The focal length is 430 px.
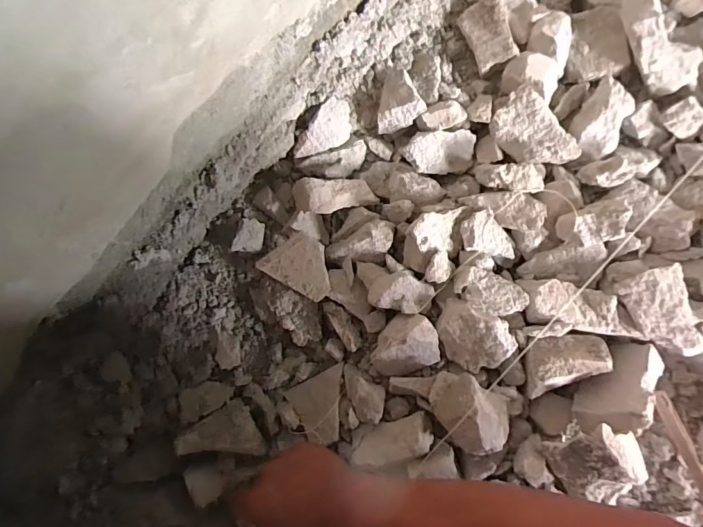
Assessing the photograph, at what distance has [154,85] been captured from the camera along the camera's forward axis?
0.922 ft

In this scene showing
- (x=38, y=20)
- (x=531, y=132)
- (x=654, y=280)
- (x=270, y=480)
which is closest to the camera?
(x=38, y=20)

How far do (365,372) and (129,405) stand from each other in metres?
0.291

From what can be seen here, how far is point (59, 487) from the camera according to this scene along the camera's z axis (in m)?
0.488

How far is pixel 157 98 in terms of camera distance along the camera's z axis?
29.2 cm

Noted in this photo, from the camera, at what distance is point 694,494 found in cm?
44.7

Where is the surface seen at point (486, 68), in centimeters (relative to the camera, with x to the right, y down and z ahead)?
(14.8, -21.5, 46.7)

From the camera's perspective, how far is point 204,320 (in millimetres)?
513

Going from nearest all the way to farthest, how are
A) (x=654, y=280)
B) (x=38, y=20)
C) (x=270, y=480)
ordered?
(x=38, y=20) < (x=270, y=480) < (x=654, y=280)

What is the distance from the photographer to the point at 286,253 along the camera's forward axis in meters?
0.474

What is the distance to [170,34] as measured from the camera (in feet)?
0.854

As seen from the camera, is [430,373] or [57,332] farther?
[430,373]

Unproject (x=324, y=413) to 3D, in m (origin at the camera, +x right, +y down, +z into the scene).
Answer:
(-0.030, 0.169, 0.477)

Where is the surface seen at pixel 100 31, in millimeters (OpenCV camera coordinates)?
(-131, -122, 223)

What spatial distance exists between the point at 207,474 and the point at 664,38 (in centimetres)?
65.8

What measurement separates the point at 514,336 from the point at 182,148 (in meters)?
0.368

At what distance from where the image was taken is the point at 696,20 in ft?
1.608

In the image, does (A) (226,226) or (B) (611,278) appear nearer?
(B) (611,278)

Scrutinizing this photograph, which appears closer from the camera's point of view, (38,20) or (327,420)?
(38,20)

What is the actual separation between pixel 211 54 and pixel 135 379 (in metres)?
0.384

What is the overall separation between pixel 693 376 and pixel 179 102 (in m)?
0.565

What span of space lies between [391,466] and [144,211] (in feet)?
1.163

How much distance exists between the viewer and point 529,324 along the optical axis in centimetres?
45.3
